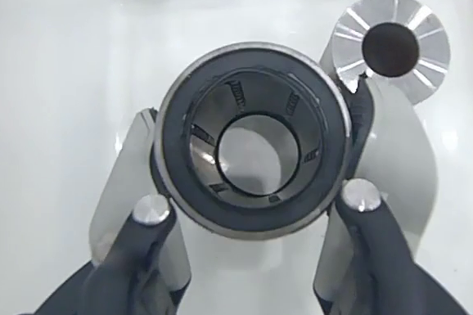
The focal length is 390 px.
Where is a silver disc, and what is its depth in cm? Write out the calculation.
Position in the image: (389, 49)
Opposite edges: (332, 34), (449, 57)
Apparent size = sqrt((449 - 332)^2 + (57 - 34)^2) = 119 px
Real size: about 3.8 cm
Depth = focal length * real size / apparent size = 390 * 3.8 / 119 = 12.5 cm
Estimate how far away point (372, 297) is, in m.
0.07
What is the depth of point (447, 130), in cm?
16.9
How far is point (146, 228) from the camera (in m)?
0.09
